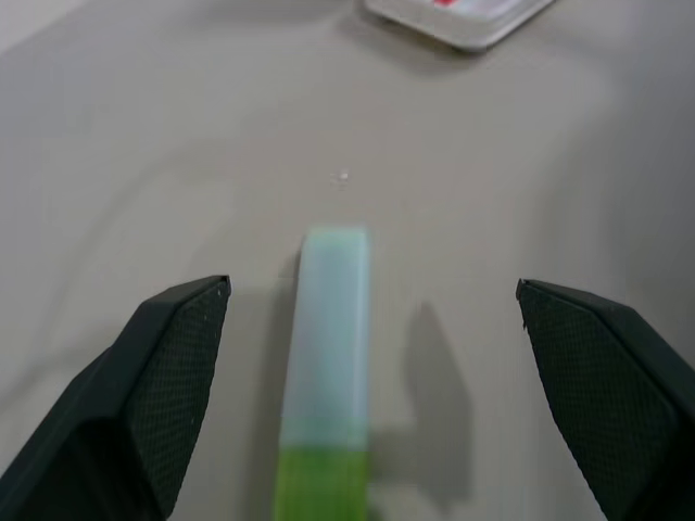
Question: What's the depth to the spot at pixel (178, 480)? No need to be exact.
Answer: Close to 7 cm.

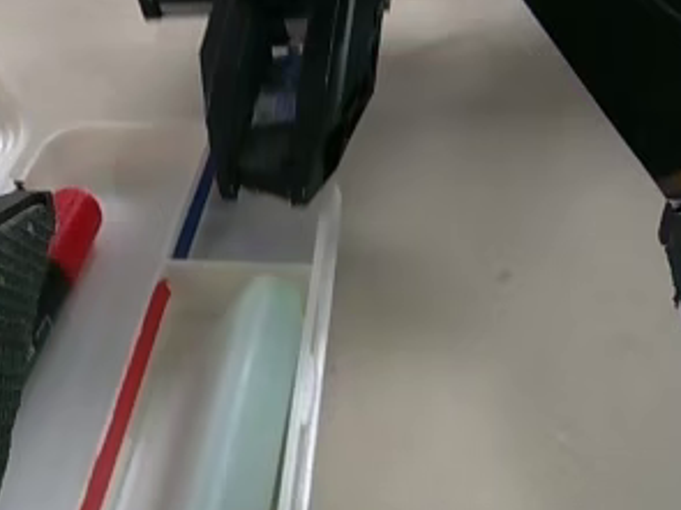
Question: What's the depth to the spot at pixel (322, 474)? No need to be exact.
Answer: Close to 19 cm.

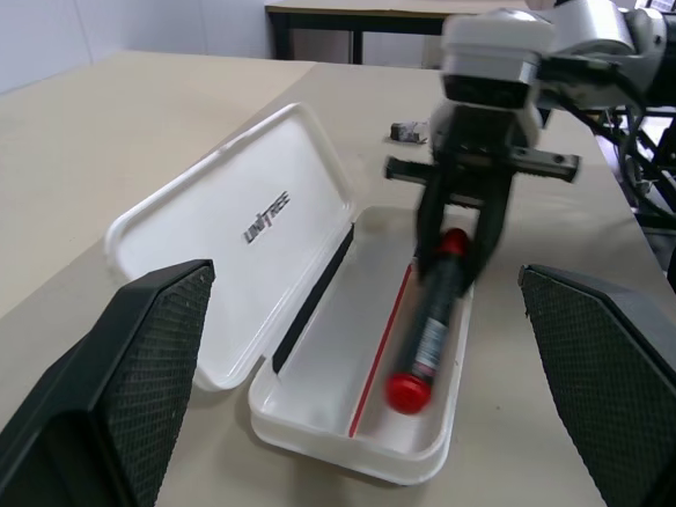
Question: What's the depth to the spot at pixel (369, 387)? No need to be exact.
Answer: Close to 21 cm.

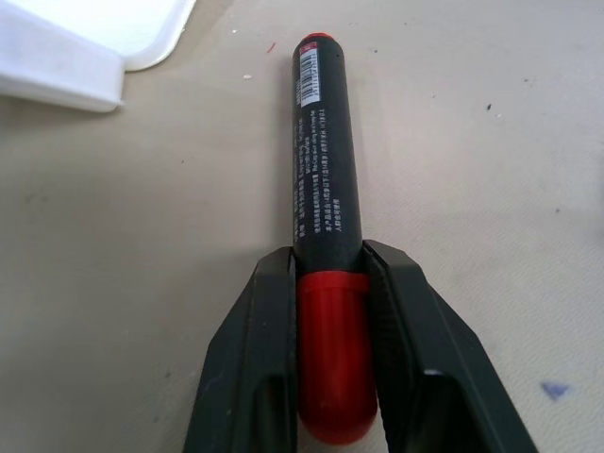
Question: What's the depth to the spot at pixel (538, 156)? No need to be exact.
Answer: Close to 12 cm.

